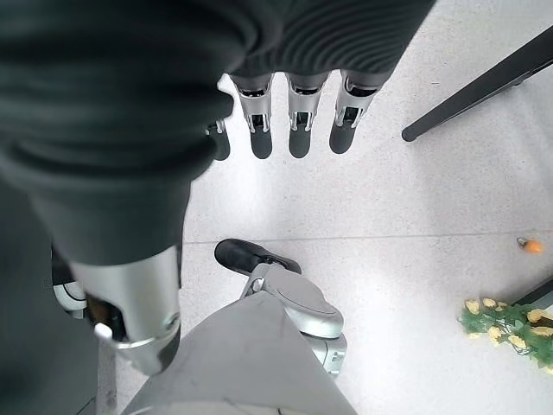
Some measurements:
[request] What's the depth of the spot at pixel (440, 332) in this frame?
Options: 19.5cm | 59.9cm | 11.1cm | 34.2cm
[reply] 59.9cm
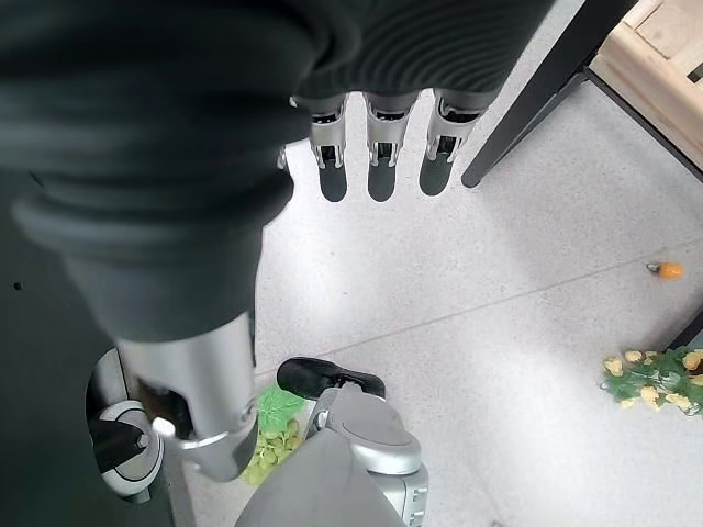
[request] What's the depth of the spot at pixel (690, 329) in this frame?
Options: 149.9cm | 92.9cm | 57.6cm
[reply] 57.6cm
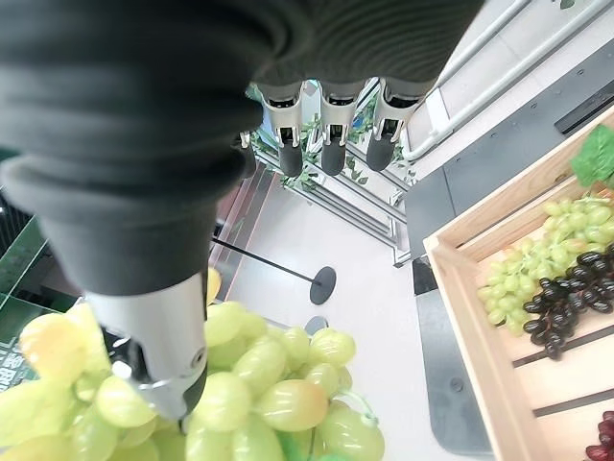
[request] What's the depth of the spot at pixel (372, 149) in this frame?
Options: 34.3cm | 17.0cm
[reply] 17.0cm
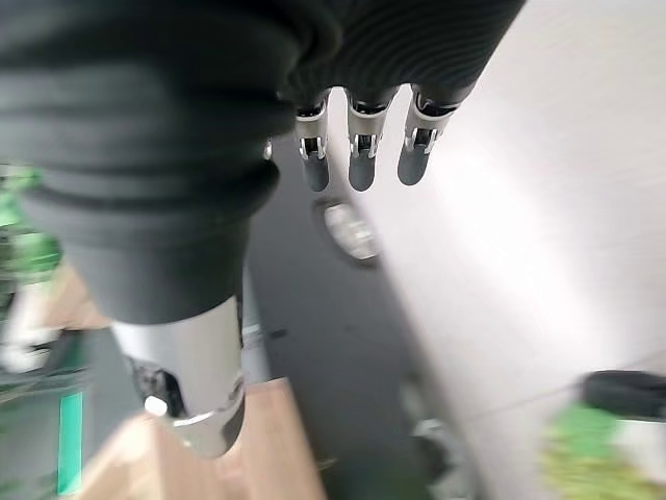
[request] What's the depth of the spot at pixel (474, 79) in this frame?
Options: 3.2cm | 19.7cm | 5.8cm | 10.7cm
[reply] 10.7cm
